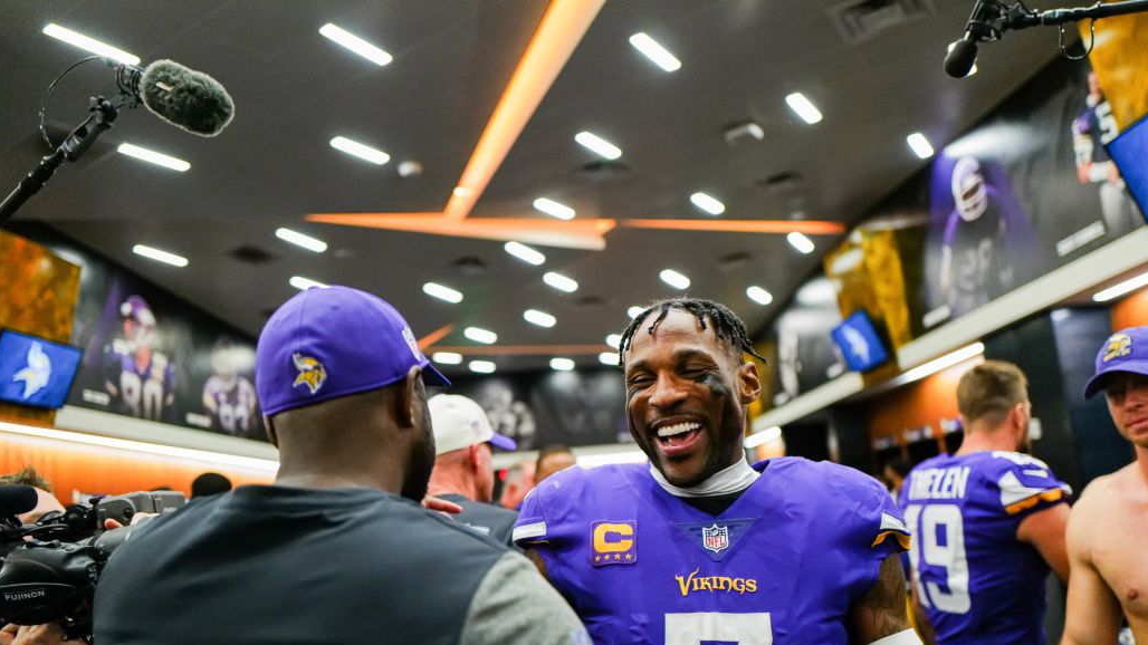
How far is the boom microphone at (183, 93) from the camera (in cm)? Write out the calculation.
Opposite edges: (118, 68), (233, 119)
Actual size across the line of sight ≈ 31.0 cm
Apparent size = √((233 - 118)² + (119 - 68)²) = 126 px
Focal length ≈ 910 px
Depth = focal length × actual size / apparent size = 910 × 31.0 / 126 = 223.9 cm
